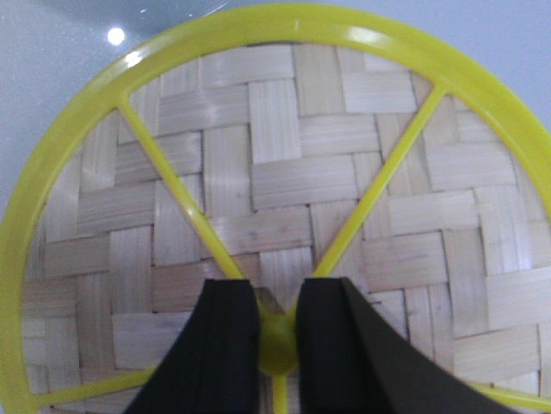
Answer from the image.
Depth reading at the spot at 145,364?
Answer:
About 0.136m from the camera.
How far is the spot at 315,58 from the spot at 145,364?
Answer:
About 0.115m apart.
Looking at this photo, what's the depth of the spot at 315,58?
Answer:
Roughly 0.146m.
What is the depth value of the spot at 442,21?
Answer:
Estimated at 0.168m.
which of the spot at 125,113 and the spot at 158,379 does the camera see from farther away
Answer:
The spot at 125,113 is the farther one.
